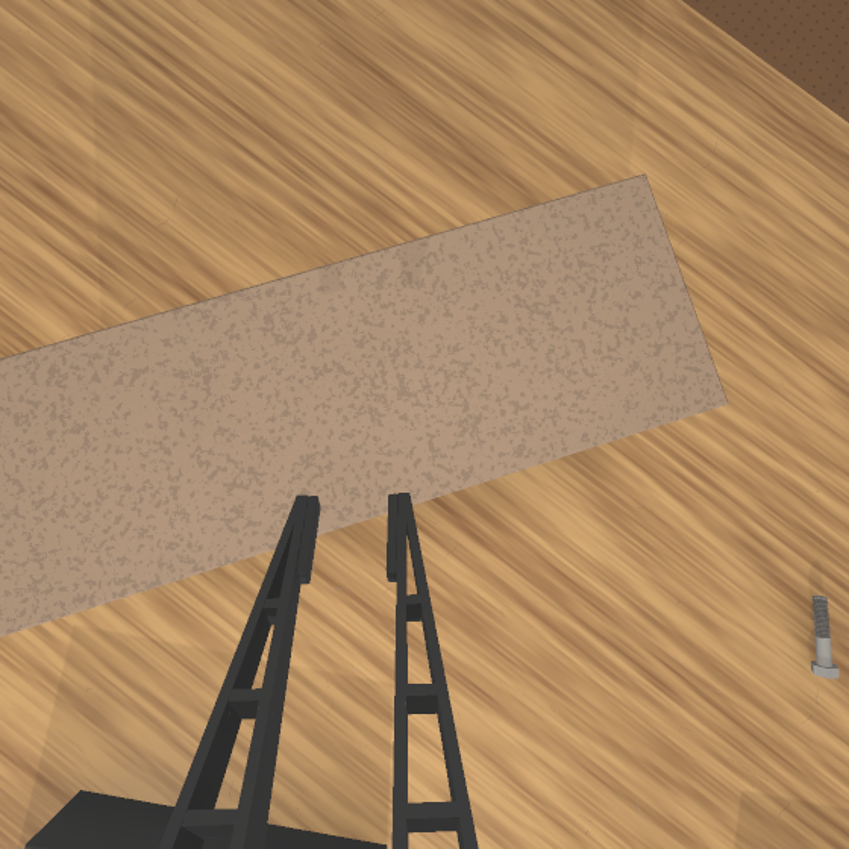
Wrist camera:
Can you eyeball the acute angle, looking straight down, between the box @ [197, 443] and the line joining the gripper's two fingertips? 16°
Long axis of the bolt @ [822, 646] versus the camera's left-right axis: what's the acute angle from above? 90°
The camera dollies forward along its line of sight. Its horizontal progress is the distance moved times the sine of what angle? 6°
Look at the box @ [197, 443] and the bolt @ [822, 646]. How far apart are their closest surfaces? 0.12 m
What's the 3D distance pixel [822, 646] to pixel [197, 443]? 0.28 m
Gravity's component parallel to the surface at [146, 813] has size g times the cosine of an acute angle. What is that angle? 0°
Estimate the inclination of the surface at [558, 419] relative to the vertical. 90°
